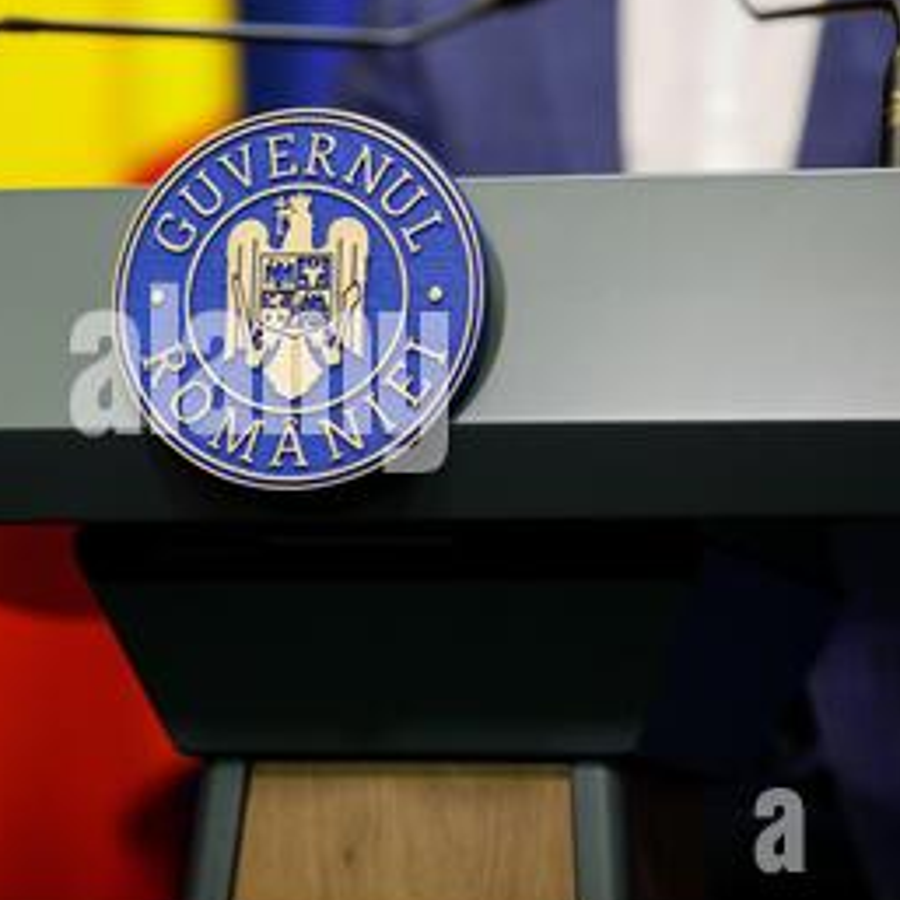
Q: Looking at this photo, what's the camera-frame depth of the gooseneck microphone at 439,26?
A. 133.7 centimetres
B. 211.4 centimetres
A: B
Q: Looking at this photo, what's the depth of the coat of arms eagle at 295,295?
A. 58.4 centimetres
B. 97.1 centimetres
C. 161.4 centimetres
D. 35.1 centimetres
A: C
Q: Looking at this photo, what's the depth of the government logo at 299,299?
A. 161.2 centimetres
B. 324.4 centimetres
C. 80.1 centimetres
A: A
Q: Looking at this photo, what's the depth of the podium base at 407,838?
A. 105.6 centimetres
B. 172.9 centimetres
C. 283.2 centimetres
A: B
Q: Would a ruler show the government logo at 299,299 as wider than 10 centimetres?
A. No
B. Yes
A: B
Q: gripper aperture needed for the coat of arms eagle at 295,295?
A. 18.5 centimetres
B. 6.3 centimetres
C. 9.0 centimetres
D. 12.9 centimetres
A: B
